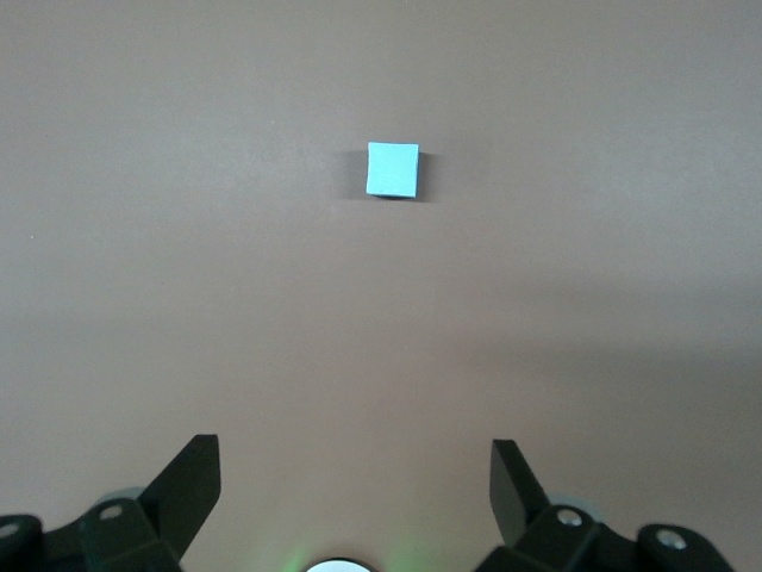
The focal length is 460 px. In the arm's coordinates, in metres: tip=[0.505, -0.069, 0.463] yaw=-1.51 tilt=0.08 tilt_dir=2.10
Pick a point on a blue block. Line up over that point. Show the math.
Blue block: pixel (393, 161)
Going straight down, the gripper lands at: (401, 295)
Gap right in the image: about -0.005 m
Gap up in the image: about 0.166 m
Image right, in the arm's axes = (cos(yaw), sin(yaw)) = (cos(-1.51), sin(-1.51)) = (0.061, -0.998)
Image up, in the arm's axes = (-sin(yaw), cos(yaw)) = (0.998, 0.061)
Move = gap right * image right + gap up * image up = -0.005 * (0.061, -0.998) + 0.166 * (0.998, 0.061) = (0.165, 0.015) m
Goal = tip + move = (0.505, -0.069) + (0.165, 0.015) = (0.670, -0.054) m
Length of the move = sqrt(0.165^2 + 0.015^2) = 0.166 m
Lined up already (within 0.02 m)? 0.166 >= 0.02, so no
